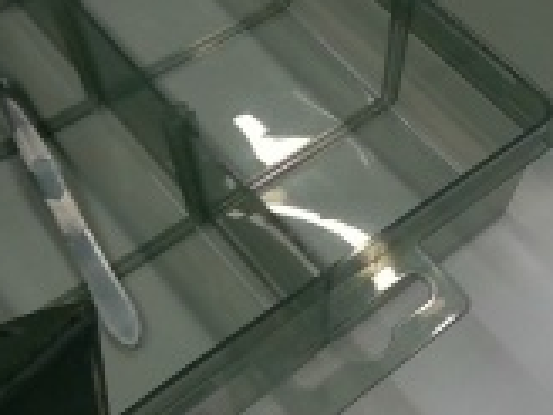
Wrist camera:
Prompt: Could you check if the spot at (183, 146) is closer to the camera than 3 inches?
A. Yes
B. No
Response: B. No

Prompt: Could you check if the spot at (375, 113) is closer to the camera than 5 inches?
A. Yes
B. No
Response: B. No

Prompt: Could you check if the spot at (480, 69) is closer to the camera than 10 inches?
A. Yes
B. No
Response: A. Yes

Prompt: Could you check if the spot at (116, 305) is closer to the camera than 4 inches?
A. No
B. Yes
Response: A. No

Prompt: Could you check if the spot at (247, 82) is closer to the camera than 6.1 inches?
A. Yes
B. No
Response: B. No

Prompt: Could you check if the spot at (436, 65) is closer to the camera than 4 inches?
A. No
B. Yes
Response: A. No

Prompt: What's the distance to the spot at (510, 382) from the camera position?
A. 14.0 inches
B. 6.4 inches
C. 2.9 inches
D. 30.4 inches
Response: B. 6.4 inches

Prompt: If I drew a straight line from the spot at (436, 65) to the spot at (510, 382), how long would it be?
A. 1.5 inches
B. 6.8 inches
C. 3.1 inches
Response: C. 3.1 inches

